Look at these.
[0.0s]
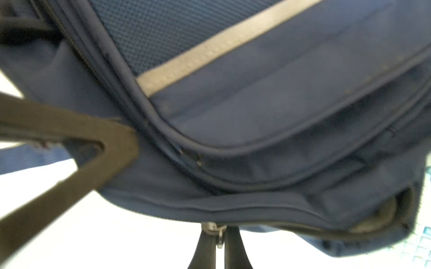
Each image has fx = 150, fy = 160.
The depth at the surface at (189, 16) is 64 mm.
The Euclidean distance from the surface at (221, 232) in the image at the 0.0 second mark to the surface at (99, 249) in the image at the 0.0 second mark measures 182 mm.
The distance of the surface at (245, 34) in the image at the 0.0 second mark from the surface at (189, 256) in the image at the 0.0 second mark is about 208 mm.
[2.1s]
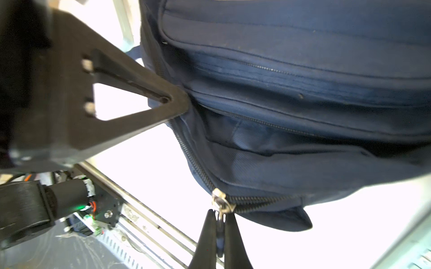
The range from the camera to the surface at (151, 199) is 286 mm.
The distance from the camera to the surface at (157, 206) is 282 mm.
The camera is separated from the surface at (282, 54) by 94 mm.
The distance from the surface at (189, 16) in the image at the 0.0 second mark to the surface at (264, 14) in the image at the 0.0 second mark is 33 mm.
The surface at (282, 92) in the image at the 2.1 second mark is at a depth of 104 mm.
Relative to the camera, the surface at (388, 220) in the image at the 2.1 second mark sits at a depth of 173 mm.
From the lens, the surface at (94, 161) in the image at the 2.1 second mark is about 336 mm away.
